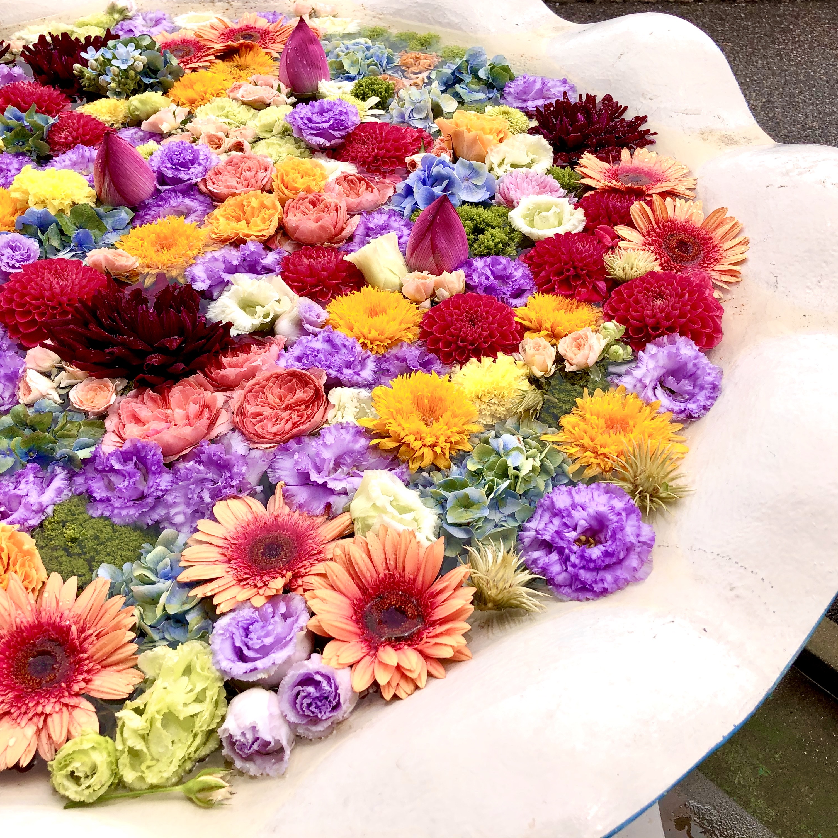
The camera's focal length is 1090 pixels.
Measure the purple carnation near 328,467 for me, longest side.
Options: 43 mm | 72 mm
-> 72 mm
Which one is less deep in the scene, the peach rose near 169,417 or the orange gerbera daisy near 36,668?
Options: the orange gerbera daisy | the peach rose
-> the orange gerbera daisy
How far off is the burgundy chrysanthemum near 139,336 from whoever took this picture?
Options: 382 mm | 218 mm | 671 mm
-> 671 mm
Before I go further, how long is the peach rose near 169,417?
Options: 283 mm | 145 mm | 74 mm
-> 74 mm
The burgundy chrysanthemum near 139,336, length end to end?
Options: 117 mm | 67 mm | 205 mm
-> 117 mm
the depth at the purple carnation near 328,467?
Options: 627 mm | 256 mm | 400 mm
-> 627 mm
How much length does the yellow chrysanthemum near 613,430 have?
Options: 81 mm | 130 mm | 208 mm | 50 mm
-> 81 mm
